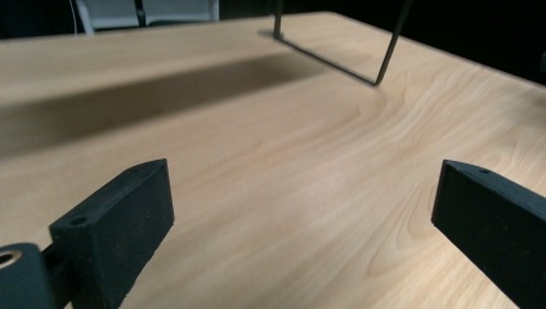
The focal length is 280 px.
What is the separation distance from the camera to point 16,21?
4.758 feet

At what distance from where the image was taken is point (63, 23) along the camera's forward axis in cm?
156.2
